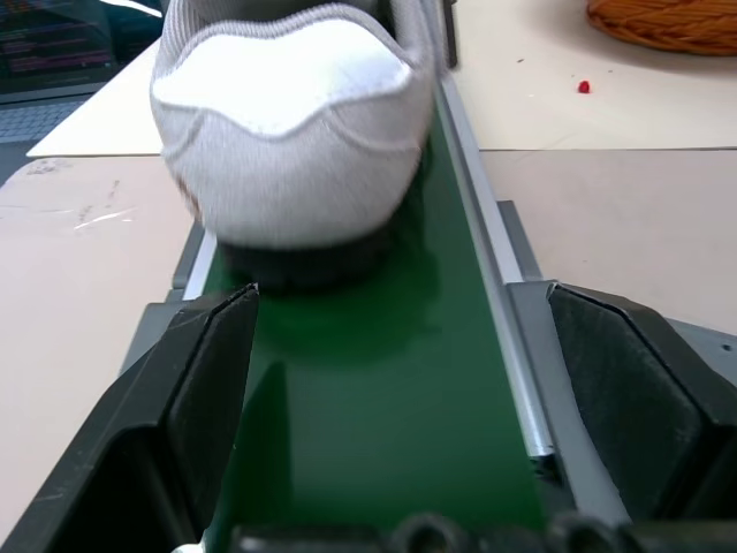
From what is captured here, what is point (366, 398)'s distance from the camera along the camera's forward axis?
100mm

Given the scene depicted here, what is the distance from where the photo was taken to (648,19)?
13.28 inches

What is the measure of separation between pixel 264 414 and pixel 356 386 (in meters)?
0.021

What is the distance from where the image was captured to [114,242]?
0.839ft

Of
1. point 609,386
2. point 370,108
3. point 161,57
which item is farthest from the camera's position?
point 161,57

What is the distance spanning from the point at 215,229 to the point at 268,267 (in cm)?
1.6

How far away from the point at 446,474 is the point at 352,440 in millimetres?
20

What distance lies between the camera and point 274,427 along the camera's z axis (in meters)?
0.096

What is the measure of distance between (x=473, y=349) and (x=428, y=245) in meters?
0.038

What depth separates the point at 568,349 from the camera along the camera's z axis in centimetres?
9.8

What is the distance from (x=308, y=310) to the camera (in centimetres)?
11.9

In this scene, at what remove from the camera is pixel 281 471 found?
0.089 metres

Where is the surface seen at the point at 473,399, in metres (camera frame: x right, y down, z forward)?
(0.023, 0.026, 0.098)

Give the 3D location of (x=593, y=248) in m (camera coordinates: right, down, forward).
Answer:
(0.108, -0.014, 0.217)

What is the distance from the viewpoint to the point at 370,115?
9.9 centimetres

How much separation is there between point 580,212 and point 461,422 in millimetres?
180

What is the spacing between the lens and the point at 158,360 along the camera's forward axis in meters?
0.067

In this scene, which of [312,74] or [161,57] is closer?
[312,74]

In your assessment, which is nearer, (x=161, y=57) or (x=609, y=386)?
(x=609, y=386)

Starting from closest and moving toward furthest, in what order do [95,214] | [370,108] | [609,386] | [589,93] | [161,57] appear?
[609,386] < [370,108] < [161,57] < [95,214] < [589,93]

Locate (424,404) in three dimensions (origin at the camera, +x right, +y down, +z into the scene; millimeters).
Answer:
(12, 28, 98)

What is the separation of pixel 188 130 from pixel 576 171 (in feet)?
0.746
